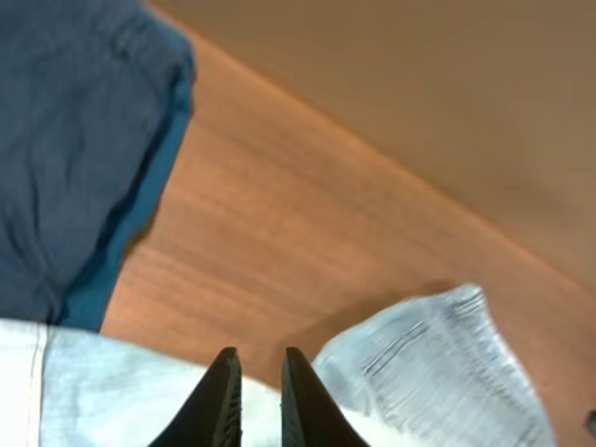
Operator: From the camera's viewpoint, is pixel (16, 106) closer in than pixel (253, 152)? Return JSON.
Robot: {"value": true}
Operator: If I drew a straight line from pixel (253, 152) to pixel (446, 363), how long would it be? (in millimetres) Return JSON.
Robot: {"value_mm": 295}
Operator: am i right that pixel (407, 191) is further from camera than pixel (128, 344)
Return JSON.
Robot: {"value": true}
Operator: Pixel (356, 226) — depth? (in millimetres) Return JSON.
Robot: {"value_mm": 455}
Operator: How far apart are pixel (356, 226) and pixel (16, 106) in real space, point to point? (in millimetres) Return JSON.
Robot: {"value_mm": 337}
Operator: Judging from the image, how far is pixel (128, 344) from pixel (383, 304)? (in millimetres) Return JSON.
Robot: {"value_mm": 260}
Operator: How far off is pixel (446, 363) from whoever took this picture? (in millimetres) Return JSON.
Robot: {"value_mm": 421}
